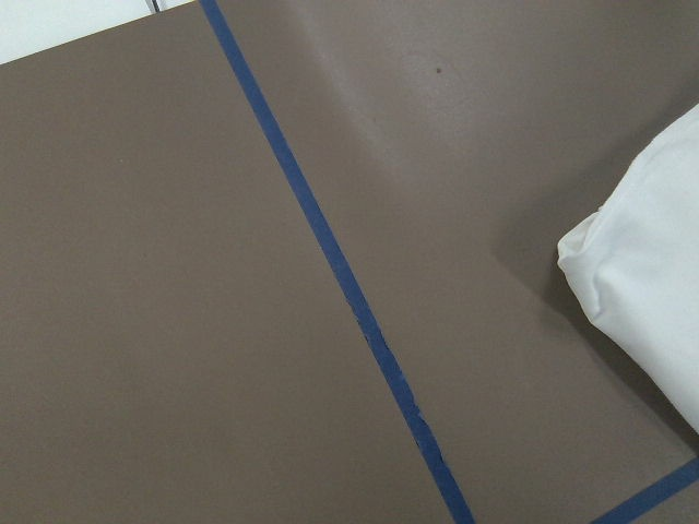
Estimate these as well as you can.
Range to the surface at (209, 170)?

Maybe 317 millimeters.

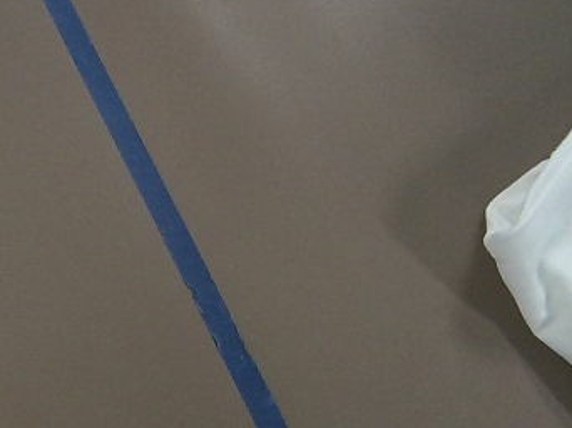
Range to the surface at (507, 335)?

Maybe 310 millimeters.

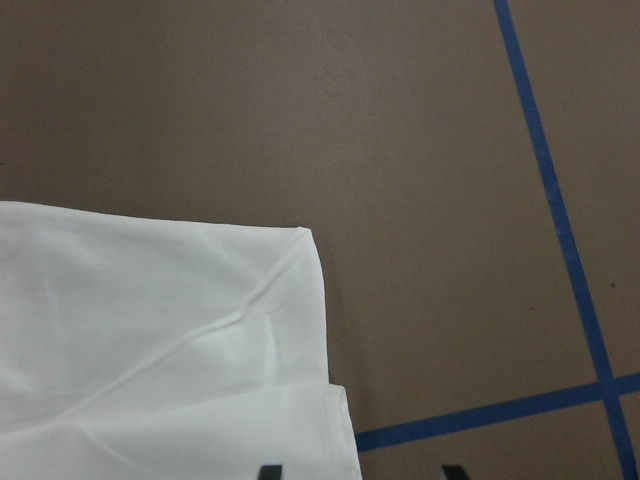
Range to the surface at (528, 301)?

Maybe 272 millimeters.

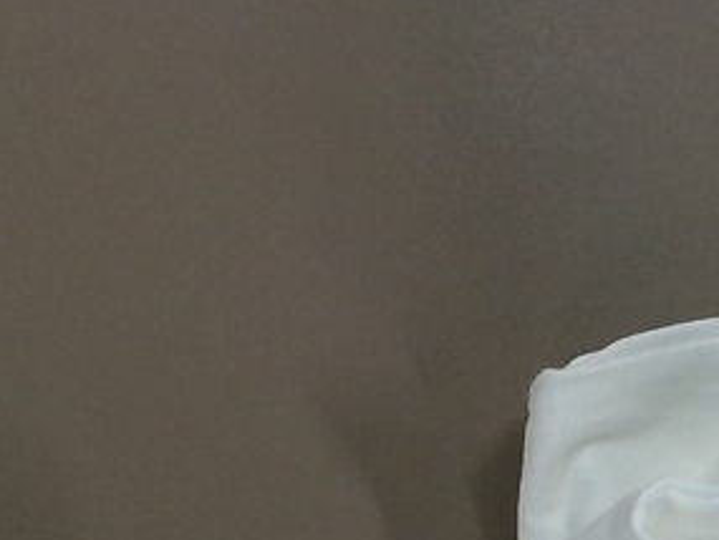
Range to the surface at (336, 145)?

Maybe 307 millimeters.

